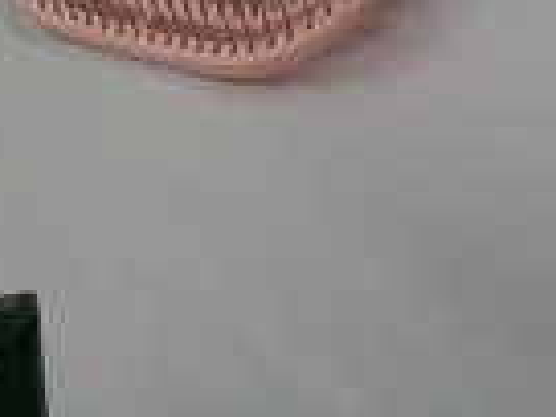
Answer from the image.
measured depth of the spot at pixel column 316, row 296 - 7 inches
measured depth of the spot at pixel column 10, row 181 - 8 inches
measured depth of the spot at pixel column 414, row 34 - 8 inches
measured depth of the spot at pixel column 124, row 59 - 9 inches
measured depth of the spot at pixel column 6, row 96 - 9 inches
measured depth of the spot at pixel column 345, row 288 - 7 inches
